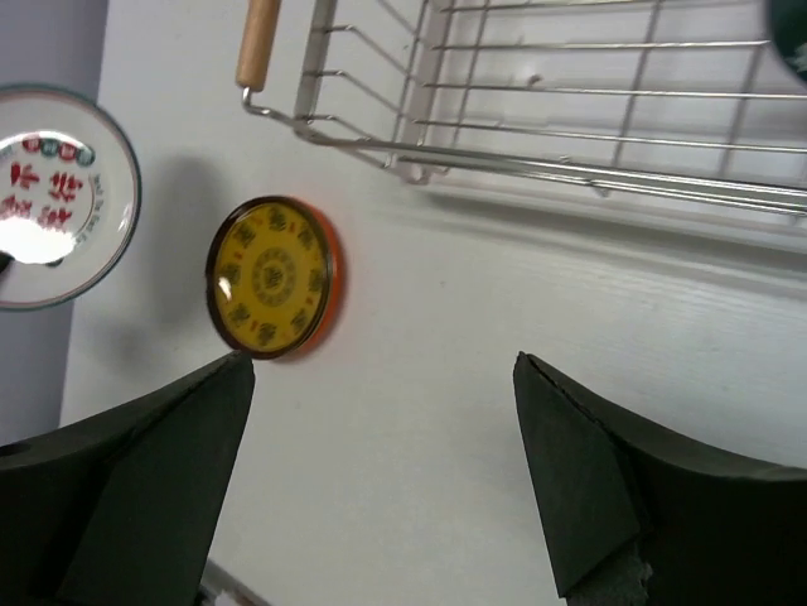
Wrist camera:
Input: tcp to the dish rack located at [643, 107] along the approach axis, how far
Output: Around 209 mm
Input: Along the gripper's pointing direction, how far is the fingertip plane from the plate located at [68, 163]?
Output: Around 291 mm
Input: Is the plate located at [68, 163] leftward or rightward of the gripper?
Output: Left
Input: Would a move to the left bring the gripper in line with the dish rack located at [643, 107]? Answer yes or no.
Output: No
